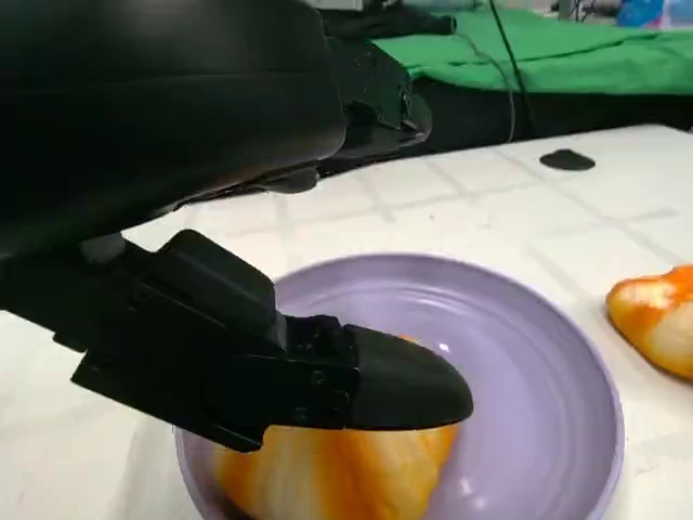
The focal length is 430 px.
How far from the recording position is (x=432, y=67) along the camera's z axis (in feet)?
1.600

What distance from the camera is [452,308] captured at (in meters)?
0.265

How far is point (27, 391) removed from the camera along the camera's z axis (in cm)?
24.3

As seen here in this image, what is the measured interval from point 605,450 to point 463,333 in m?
0.096

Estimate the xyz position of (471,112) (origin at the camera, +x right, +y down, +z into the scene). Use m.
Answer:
(0.143, -0.180, 0.510)

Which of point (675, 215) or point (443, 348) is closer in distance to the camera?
point (443, 348)

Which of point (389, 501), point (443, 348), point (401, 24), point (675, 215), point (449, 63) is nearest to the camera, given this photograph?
point (389, 501)

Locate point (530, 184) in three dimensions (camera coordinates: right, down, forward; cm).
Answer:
(18.0, -7.8, 42.9)

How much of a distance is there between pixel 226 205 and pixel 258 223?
0.064 metres

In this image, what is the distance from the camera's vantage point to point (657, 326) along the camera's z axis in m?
0.221

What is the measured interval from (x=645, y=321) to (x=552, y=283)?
0.071 metres

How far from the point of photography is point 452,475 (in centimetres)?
18.2

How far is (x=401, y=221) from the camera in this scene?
384mm

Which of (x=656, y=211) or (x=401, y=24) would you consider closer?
(x=656, y=211)

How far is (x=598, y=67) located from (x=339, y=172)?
0.343 metres

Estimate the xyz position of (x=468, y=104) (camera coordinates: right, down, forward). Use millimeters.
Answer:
(138, -188, 506)

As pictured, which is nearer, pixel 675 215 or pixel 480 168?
pixel 675 215

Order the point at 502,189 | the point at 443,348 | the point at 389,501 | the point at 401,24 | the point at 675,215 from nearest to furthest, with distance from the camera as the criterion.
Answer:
1. the point at 389,501
2. the point at 443,348
3. the point at 675,215
4. the point at 502,189
5. the point at 401,24

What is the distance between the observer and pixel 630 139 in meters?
0.521

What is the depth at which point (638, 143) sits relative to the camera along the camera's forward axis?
0.508 metres

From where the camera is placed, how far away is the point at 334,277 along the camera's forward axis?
281 millimetres

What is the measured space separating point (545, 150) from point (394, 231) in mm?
263

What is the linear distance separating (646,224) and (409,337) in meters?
0.243
